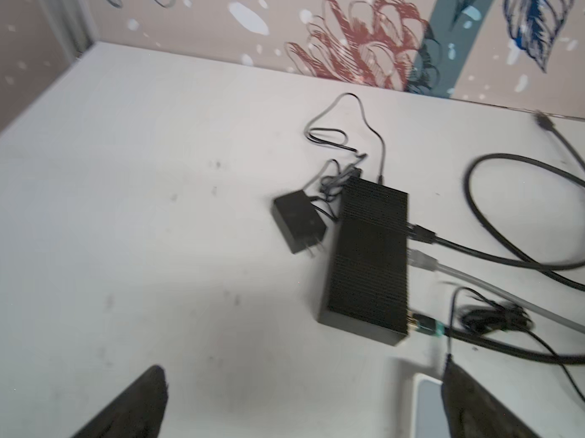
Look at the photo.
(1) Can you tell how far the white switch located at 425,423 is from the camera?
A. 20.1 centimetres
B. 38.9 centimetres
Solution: A
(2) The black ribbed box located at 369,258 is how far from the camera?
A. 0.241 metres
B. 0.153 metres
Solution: A
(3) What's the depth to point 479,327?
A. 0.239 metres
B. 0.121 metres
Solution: A
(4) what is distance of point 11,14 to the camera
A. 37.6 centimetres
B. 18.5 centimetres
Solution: A
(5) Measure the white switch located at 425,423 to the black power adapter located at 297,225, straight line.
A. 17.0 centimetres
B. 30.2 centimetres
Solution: A
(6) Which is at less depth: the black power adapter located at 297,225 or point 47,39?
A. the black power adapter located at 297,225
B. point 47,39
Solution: A
